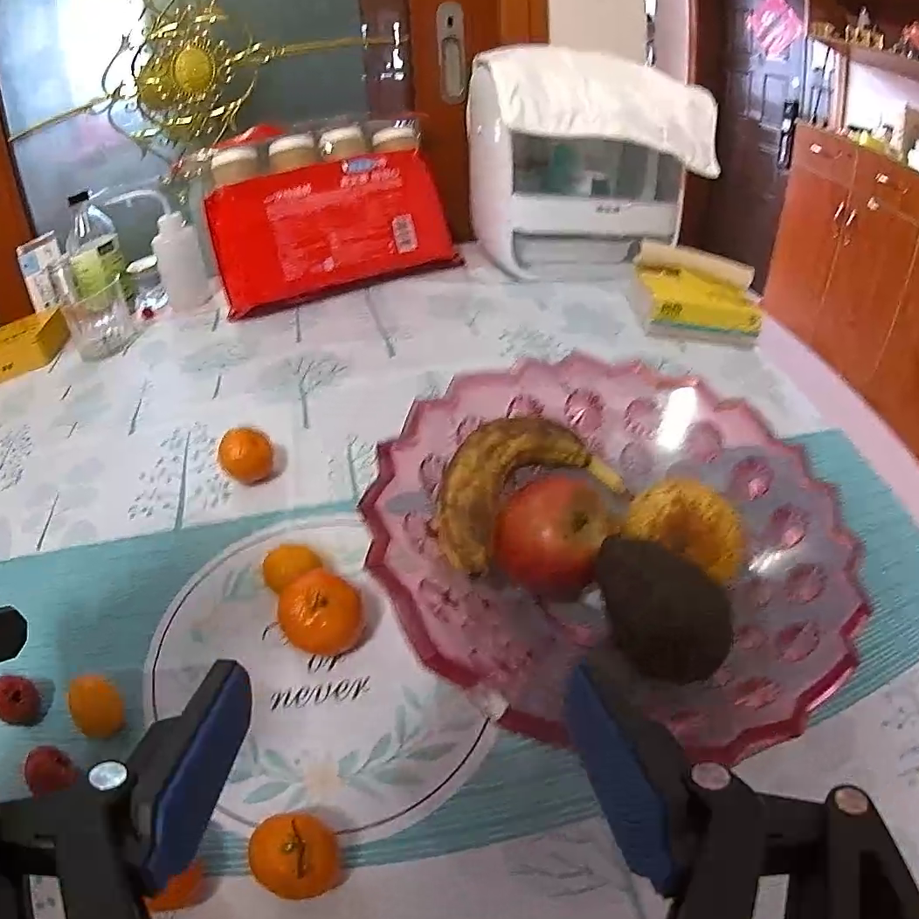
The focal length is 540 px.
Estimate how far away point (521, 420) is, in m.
0.304
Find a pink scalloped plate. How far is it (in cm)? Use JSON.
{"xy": [800, 604], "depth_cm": 22.5}
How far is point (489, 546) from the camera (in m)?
0.261
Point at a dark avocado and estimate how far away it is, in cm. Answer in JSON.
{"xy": [669, 616], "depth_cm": 20.9}
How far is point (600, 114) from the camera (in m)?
0.416
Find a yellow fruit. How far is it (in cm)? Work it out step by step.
Location: (291, 560)
Endpoints: (264, 578), (310, 548)
Size in the image = sqrt((310 - 264)^2 + (578 - 548)^2) = 55 px
Physical size ≈ 3.1 cm
Depth = focal length * physical size / size in the image = 540 * 3.1 / 55 = 30.4 cm
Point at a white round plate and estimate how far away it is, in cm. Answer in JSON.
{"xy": [359, 738], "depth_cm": 24.5}
